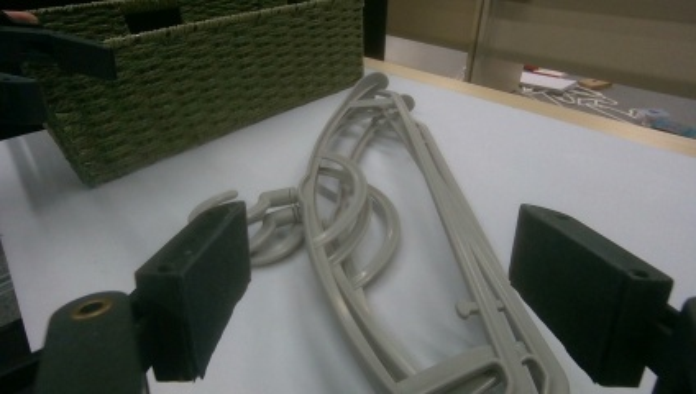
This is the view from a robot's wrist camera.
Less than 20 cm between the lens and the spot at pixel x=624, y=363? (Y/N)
Y

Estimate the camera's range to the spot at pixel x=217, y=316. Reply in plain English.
Relative to the camera, the spot at pixel x=217, y=316 sits at a depth of 7.6 cm.

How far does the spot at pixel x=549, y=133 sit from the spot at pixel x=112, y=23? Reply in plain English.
The real-world distance between the spot at pixel x=112, y=23 and the spot at pixel x=549, y=133 is approximately 57.2 cm.

